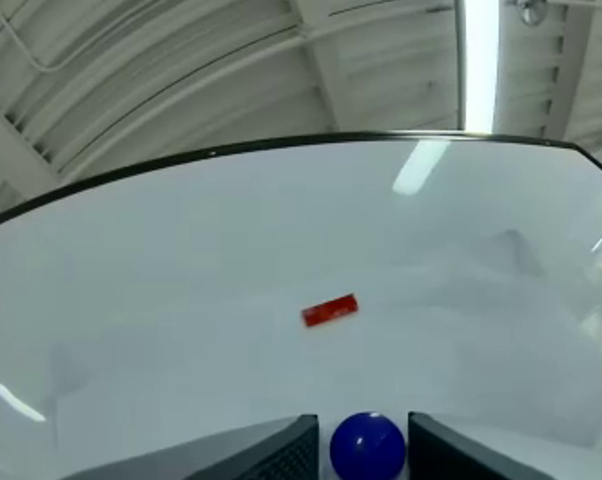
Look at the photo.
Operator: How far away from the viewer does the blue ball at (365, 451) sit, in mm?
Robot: 75 mm
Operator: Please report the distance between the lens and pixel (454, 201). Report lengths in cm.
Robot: 18.7 cm
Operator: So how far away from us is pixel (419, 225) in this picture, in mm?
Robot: 148 mm
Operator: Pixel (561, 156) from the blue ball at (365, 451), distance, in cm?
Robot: 41.8 cm
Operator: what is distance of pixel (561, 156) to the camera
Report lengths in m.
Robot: 0.262 m
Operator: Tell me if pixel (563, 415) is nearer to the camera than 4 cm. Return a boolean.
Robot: false
